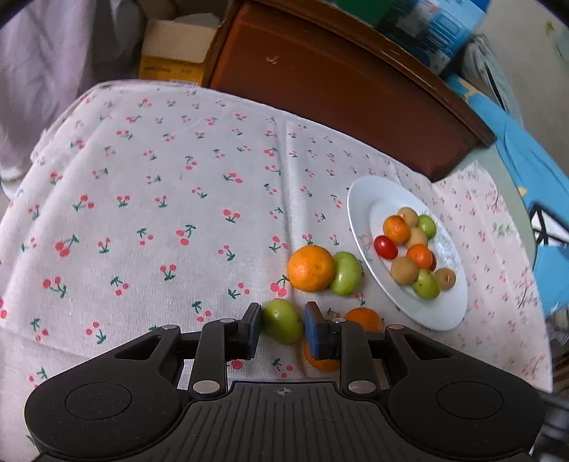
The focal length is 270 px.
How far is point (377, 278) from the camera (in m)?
0.22
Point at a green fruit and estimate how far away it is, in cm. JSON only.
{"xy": [281, 321], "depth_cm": 15.1}
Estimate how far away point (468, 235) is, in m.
0.38
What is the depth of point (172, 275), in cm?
15.9
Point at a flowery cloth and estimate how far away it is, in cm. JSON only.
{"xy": [160, 204], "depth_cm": 18.4}
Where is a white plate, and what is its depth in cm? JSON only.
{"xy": [374, 198], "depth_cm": 30.0}
